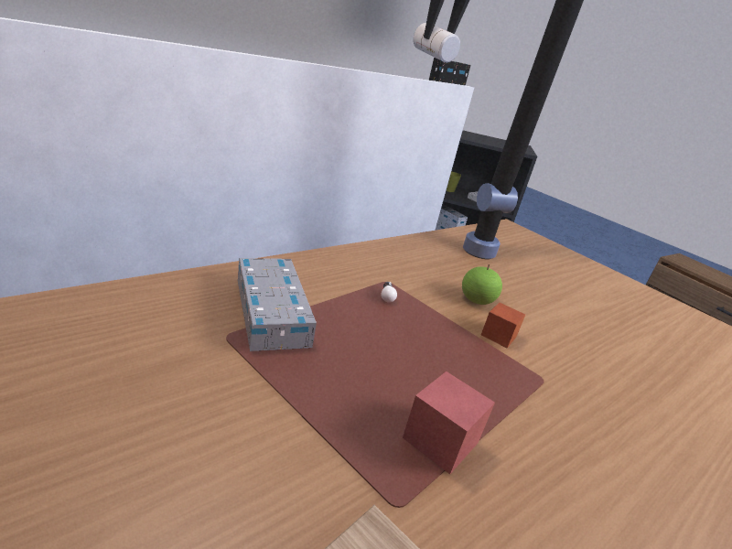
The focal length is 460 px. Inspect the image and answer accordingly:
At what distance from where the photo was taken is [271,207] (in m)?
1.014

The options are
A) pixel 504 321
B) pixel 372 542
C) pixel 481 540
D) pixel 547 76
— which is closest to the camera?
pixel 372 542

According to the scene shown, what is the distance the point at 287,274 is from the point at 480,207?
455 mm

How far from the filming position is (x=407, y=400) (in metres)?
0.525

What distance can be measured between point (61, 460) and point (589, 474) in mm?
503

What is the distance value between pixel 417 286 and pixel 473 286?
0.096m

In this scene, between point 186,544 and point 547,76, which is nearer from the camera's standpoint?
point 186,544

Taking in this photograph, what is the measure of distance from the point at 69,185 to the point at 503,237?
880mm

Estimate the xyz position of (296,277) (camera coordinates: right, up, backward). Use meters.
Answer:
(-0.098, -0.005, -0.646)

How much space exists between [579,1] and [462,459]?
71.8cm

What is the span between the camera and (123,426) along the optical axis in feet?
1.395

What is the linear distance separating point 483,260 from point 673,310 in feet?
1.235

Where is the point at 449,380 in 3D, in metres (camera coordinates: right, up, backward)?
(0.087, -0.110, -0.477)

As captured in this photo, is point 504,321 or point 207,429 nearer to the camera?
point 207,429

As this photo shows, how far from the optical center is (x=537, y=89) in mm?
794

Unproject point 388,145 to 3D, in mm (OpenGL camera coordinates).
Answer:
(56, 322, -1146)

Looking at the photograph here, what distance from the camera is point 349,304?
686 mm

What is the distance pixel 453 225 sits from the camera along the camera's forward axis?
7.406 ft

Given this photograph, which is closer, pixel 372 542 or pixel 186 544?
pixel 372 542

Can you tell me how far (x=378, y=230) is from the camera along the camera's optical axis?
127.0cm

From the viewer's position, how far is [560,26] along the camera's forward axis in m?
0.745

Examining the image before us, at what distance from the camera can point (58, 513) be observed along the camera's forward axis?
13.63 inches

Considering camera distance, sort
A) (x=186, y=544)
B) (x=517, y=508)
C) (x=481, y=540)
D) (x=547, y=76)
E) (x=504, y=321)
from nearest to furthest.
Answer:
(x=186, y=544) → (x=481, y=540) → (x=517, y=508) → (x=504, y=321) → (x=547, y=76)
